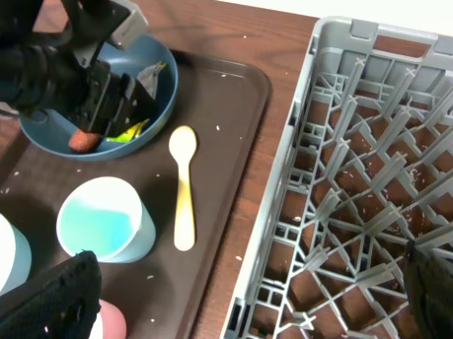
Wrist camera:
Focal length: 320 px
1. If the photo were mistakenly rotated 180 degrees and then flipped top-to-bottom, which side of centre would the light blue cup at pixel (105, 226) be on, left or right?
right
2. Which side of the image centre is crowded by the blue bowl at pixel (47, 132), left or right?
left
